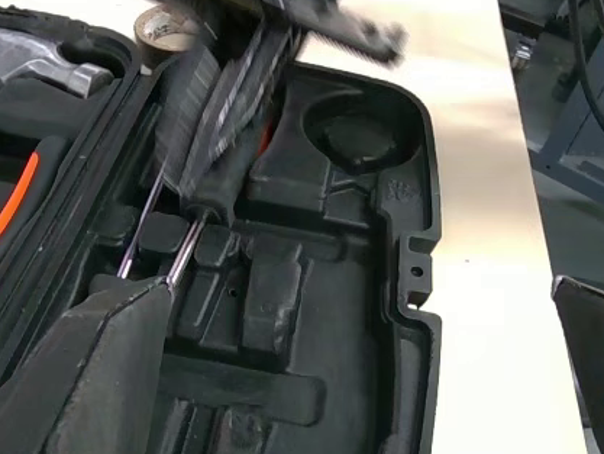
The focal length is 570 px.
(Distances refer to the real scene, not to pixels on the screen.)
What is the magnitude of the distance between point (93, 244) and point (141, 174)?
1.87 inches

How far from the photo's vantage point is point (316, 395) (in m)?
0.21

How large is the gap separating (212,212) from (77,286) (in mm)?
61

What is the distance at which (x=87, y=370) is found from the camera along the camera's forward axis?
0.07 m

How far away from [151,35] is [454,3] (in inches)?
9.02

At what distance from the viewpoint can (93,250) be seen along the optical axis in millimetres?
222

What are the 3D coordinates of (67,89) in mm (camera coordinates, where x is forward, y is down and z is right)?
(287, -67, -115)

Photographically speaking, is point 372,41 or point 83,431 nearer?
point 83,431

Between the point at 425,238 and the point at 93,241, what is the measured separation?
0.13m

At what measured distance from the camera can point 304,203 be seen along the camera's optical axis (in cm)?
25.6

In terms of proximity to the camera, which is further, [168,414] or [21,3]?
[21,3]

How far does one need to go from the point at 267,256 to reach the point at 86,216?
0.07 metres

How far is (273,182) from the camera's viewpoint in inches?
10.08

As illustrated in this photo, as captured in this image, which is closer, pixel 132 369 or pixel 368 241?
pixel 132 369

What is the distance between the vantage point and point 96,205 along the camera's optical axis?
0.23 meters

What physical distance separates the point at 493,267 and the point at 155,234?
152 millimetres

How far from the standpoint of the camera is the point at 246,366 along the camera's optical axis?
0.21 meters

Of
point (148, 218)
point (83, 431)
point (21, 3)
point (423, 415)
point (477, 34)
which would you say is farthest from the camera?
point (477, 34)

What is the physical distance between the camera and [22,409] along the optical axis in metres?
0.06

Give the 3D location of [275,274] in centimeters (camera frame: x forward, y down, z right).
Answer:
(22.3, 1.9, -1.0)

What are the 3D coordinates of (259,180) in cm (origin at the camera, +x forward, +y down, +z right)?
(25.6, -2.0, -1.9)

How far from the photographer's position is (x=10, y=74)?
286 mm

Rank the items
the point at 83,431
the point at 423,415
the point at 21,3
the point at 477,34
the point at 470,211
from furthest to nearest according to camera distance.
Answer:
the point at 477,34, the point at 21,3, the point at 470,211, the point at 423,415, the point at 83,431
